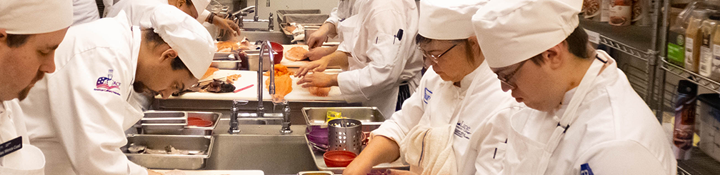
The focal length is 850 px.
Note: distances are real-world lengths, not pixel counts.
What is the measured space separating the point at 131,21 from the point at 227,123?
2.12 feet

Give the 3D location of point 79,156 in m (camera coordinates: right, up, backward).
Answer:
(-0.83, -0.21, -2.44)

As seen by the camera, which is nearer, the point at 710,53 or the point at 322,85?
the point at 710,53

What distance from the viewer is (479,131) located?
2684 millimetres

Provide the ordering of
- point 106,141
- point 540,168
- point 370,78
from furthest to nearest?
point 370,78 → point 106,141 → point 540,168

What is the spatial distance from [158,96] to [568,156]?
8.76 feet

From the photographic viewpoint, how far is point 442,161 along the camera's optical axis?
9.45ft

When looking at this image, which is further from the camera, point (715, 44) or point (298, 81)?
point (298, 81)

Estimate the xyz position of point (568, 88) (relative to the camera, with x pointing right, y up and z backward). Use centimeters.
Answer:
(46, 0, -194)

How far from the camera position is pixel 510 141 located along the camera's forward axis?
2.25 m

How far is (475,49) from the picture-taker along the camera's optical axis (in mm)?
2692

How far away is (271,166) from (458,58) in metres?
0.99

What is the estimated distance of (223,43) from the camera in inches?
237

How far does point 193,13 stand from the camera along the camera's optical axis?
422cm

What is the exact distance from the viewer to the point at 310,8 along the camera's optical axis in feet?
28.0

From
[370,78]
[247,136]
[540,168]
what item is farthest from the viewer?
[370,78]

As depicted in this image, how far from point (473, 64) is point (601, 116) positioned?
93cm

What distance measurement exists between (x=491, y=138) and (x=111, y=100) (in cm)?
114

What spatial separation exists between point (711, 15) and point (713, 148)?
20.4 inches

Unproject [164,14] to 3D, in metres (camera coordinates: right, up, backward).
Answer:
(-0.61, 0.23, -2.61)

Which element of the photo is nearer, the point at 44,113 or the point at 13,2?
the point at 13,2

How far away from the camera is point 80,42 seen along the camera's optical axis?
2523 millimetres

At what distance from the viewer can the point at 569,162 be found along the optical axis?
1.89 meters
